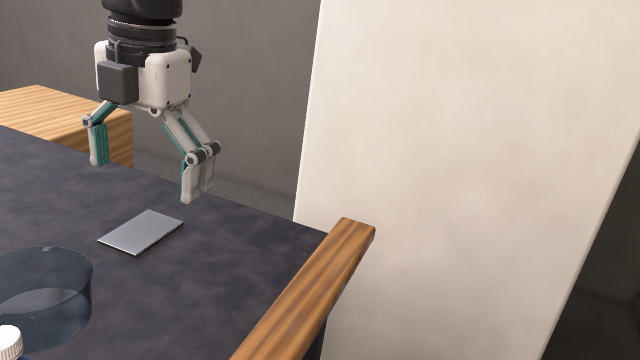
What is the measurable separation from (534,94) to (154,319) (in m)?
0.875

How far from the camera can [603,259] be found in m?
2.293

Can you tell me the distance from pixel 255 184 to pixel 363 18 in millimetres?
1888

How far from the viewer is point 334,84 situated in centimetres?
120.6

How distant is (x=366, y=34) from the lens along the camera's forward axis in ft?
3.713

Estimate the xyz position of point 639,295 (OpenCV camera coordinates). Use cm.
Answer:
(149.5, 54.1, 225.6)

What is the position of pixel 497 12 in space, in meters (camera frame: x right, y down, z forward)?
(0.373, -0.352, 1.013)

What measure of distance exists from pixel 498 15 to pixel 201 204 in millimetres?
752

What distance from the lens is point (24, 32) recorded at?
315.8 centimetres

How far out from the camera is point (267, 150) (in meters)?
2.781

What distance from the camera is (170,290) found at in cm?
79.4

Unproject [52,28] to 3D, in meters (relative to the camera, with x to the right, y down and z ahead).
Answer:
(-1.696, -0.961, 3.057)

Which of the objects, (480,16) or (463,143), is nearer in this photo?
(480,16)

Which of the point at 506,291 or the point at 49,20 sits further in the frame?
the point at 49,20

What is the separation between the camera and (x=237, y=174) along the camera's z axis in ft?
9.591

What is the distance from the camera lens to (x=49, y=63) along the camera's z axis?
3.174 m

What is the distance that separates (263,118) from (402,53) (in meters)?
1.678

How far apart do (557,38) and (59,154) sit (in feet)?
3.819

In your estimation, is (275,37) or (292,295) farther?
(275,37)

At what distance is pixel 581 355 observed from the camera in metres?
1.960

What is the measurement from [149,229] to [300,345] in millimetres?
416

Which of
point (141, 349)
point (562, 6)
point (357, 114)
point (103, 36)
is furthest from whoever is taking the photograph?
point (103, 36)

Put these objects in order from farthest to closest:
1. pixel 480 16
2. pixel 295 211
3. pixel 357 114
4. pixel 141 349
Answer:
pixel 295 211, pixel 357 114, pixel 480 16, pixel 141 349
